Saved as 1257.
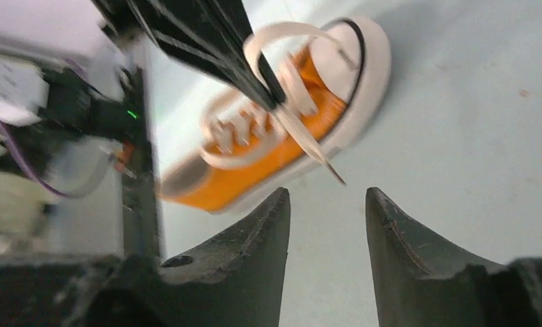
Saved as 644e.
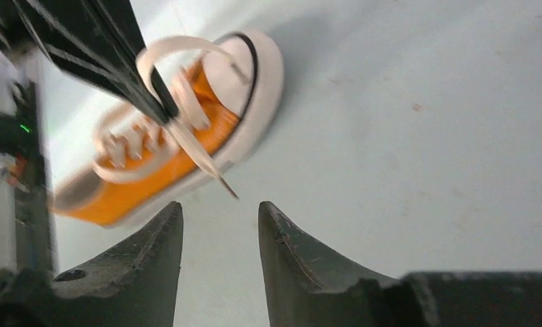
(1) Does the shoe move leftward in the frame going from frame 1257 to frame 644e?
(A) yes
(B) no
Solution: A
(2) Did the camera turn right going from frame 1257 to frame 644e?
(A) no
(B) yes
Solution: B
